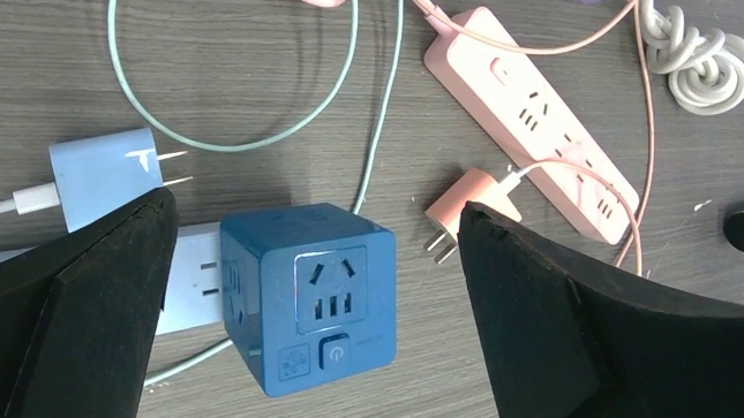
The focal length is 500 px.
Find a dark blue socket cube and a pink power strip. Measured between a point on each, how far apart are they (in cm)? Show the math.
Dark blue socket cube: pixel (309, 257), depth ≈ 18.7 cm
Pink power strip: pixel (489, 76), depth ≈ 29.6 cm
Gap across the image ≈ 13.2 cm
Depth gap = 29.6 - 18.7 = 10.9 cm
Distance = √(gap across the image² + depth gap²) = √(13.2² + 10.9²) = 17.1 cm
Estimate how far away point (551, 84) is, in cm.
35.5
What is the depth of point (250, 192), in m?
0.27
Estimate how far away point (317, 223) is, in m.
0.21
